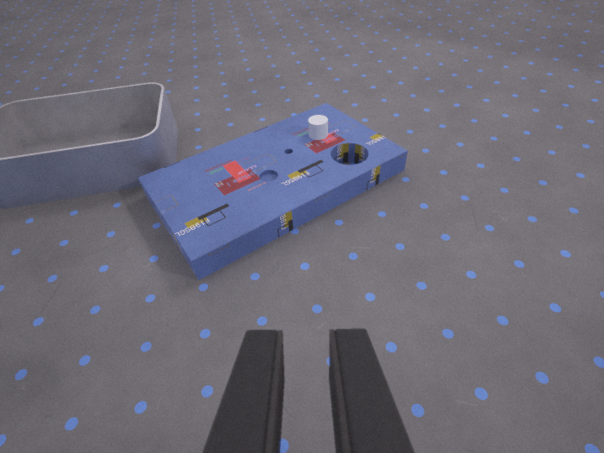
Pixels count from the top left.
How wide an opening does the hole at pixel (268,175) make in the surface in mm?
12 millimeters.
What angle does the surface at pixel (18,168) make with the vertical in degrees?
0 degrees.
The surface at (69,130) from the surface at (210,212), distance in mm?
192 millimeters.
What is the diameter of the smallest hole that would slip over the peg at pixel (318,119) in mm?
14 millimeters.
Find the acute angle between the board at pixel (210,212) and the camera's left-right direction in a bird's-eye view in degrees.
35 degrees.
